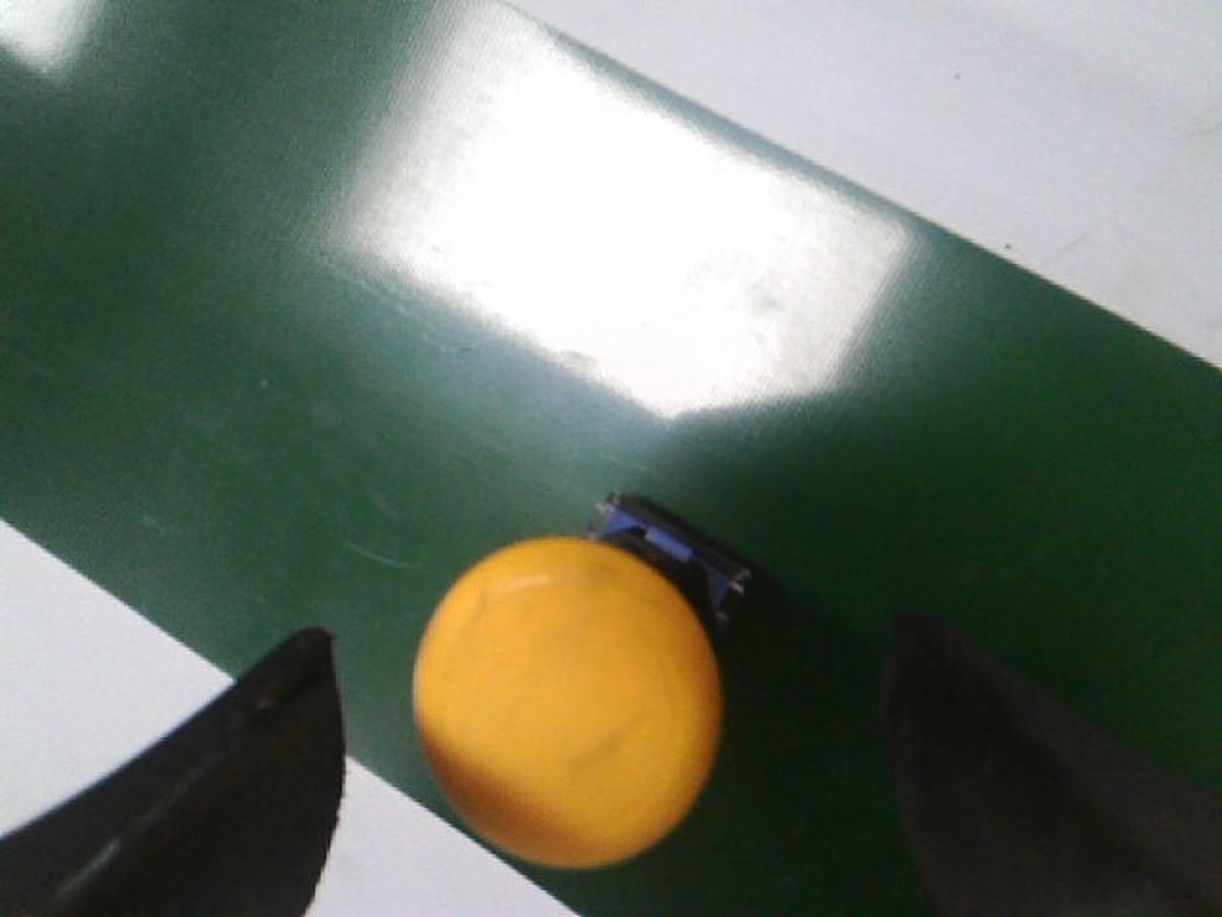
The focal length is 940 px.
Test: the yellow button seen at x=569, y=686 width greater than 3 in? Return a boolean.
False
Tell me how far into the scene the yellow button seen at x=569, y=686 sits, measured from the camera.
Looks like 10.4 cm.
